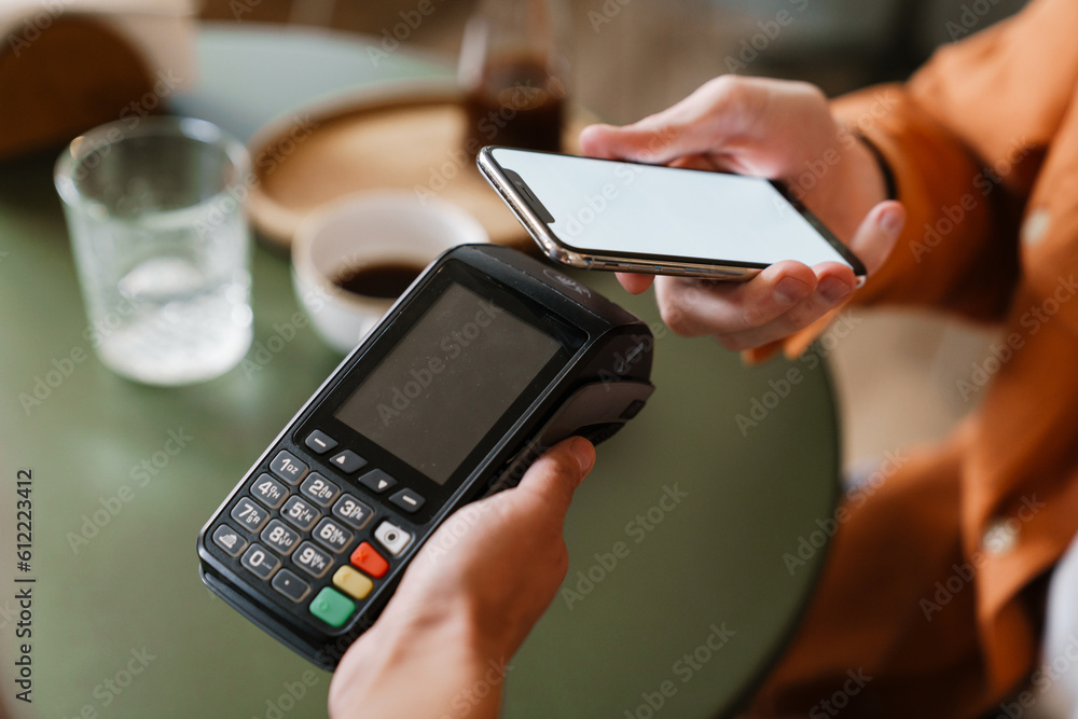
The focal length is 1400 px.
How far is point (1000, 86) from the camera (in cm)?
66.3
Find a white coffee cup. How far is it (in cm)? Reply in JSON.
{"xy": [368, 251], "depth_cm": 60.8}
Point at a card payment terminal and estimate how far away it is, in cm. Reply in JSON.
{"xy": [418, 439], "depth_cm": 45.3}
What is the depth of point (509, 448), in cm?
44.5
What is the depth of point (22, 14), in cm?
65.6
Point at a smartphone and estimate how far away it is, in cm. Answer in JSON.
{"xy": [658, 215], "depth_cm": 47.2}
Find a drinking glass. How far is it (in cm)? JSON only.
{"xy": [160, 246], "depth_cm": 59.6}
